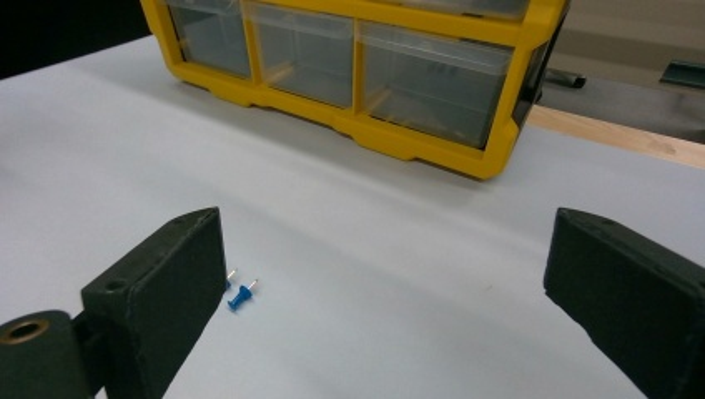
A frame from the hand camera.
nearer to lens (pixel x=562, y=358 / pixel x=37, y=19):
pixel x=562, y=358
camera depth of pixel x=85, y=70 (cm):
46.8
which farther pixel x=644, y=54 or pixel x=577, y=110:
pixel x=577, y=110
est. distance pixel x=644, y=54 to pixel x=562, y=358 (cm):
131.2
